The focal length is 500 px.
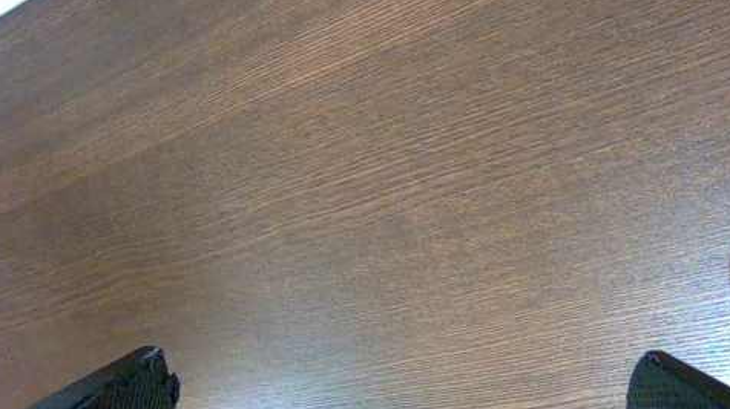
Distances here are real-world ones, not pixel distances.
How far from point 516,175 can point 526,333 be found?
10.2cm

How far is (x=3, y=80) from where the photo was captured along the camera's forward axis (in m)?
0.44

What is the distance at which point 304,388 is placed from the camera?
1.235ft

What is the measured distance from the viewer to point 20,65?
43.2cm

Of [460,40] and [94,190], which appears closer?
[460,40]

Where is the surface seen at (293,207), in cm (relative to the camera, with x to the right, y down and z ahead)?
(-5.0, 0.2, 36.0)

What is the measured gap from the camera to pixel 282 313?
37.5 cm

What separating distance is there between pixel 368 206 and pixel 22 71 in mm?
324

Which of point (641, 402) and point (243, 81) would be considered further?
point (243, 81)

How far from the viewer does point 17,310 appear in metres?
0.47

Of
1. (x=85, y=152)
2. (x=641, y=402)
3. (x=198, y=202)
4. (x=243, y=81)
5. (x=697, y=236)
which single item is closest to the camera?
(x=641, y=402)

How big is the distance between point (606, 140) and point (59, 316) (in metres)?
0.46

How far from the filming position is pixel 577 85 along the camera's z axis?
11.21 inches

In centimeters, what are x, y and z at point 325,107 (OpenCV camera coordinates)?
(-2.6, -6.6, 34.2)

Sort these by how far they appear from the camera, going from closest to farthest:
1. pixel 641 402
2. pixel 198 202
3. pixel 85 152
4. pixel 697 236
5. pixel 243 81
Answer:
pixel 641 402 → pixel 697 236 → pixel 243 81 → pixel 198 202 → pixel 85 152

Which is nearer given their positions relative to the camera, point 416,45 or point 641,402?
point 641,402

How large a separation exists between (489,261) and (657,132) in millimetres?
125

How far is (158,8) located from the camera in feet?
1.24

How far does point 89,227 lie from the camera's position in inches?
16.86

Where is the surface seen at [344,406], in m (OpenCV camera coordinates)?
(-0.014, 0.147, 0.367)

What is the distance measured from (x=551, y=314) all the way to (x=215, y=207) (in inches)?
9.88

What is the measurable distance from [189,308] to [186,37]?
0.682ft

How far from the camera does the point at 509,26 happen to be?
29.4cm
